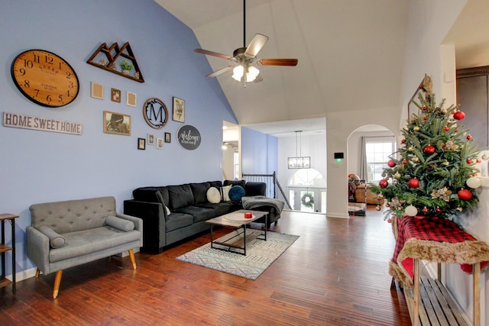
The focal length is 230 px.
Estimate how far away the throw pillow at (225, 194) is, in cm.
535.9
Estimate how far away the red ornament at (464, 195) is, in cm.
169.6
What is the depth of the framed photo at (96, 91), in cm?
336.2
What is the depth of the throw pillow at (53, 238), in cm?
234.4
